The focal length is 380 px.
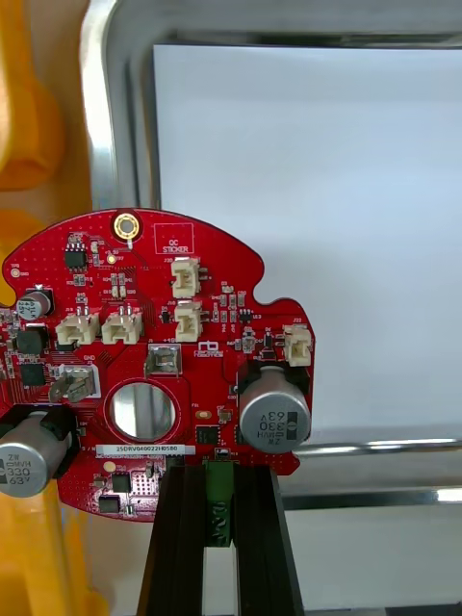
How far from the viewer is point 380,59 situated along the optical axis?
17.4cm

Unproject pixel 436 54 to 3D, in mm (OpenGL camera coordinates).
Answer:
(101, 114, -175)

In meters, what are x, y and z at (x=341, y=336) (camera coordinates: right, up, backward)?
(0.067, -0.021, -0.211)

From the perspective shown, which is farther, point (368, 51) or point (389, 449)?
point (389, 449)

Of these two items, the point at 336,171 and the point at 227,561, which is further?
the point at 227,561

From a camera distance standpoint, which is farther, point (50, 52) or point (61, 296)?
point (50, 52)

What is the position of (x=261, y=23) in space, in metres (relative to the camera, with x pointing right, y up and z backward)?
(0.017, 0.119, -0.161)

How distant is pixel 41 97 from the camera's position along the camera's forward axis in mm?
165

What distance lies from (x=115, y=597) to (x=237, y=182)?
0.912ft

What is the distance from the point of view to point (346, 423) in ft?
0.749

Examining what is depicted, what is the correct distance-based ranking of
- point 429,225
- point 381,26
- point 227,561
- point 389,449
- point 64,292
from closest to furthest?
point 64,292 < point 381,26 < point 429,225 < point 389,449 < point 227,561

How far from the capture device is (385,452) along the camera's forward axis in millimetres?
225

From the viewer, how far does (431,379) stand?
22.2 cm

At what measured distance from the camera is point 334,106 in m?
0.179

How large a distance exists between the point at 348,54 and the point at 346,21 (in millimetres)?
14

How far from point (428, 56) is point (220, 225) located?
12.5 centimetres

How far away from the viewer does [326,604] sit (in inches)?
10.45

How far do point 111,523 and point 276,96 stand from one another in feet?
0.855

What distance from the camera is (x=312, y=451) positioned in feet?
0.743

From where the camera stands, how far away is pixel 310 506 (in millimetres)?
209

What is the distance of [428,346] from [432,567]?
16.9 centimetres

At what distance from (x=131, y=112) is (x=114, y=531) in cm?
24.2

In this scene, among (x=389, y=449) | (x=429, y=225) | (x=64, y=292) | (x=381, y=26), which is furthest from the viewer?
(x=389, y=449)
